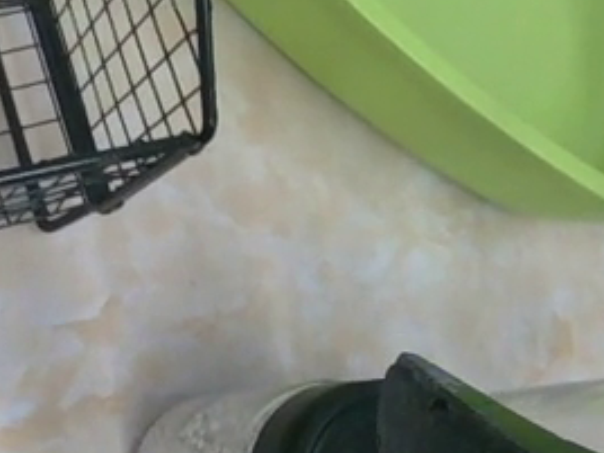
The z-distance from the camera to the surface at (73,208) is 334 mm.
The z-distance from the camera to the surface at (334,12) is 347 mm.
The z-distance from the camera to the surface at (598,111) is 492 mm.
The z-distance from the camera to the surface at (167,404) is 348 mm.
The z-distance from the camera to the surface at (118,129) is 359 mm.
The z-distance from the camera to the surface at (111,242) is 350 mm.
